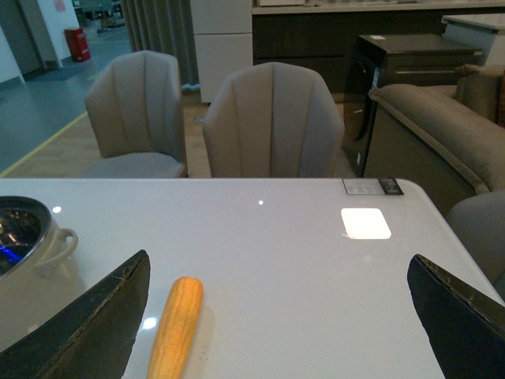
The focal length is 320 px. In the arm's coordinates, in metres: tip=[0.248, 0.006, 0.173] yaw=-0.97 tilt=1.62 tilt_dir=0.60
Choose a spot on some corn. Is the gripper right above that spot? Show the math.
Corn: at (175, 328)
Going straight down, the gripper lands: below the image
Error right in the image ≈ -0.116 m
Error up in the image ≈ 0.199 m
Image right, in the arm's axes = (cos(yaw), sin(yaw)) = (cos(-0.97), sin(-0.97)) = (0.565, -0.825)
Image up, in the arm's axes = (-sin(yaw), cos(yaw)) = (0.825, 0.565)
Move = error right × image right + error up × image up = -0.116 × (0.565, -0.825) + 0.199 × (0.825, 0.565) = (0.099, 0.208) m
Goal = tip + move = (0.248, 0.006) + (0.099, 0.208) = (0.347, 0.214) m
Length of the move = √(0.099² + 0.208²) = 0.230 m
Lined up (within 0.02 m)? 0.230 ≥ 0.02, so no
